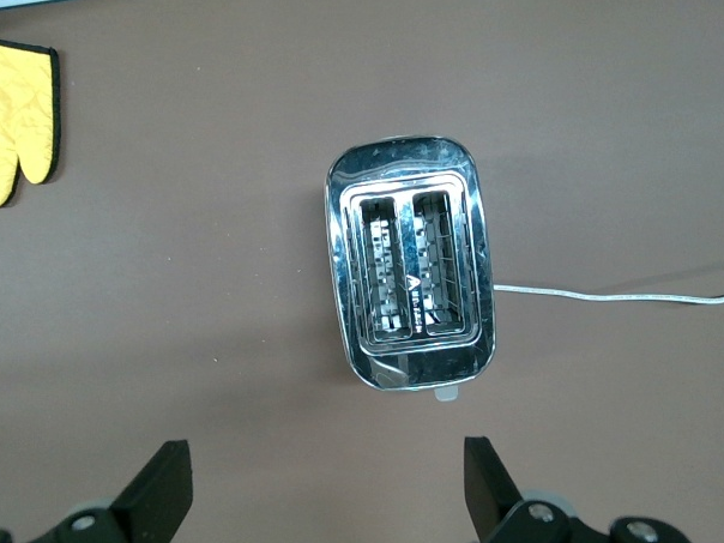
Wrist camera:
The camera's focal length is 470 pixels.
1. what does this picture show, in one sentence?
it's a top-down view of a chrome toaster on a grey-brown surface, with a yellow mitt partly visible and a robot's gripper fingers at the bottom.
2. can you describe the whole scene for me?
a shiny two-slot toaster sits on a plain grey-brown surface, with a pale cord running off to the right. part of a yellow oven mitt with dark trim shows at the left edge. two dark gripper fingers reach in from the bottom corners.
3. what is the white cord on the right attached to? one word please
toaster
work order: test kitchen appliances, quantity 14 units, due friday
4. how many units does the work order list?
the work order lists 14 units.
5. I'd like to know how much farther pixel x=211, y=305 is than the toaster @ x=412, y=279 from where the camera is.
7.4 inches
6. which is nearer, pixel x=512, y=421 or pixel x=519, y=513
pixel x=519, y=513
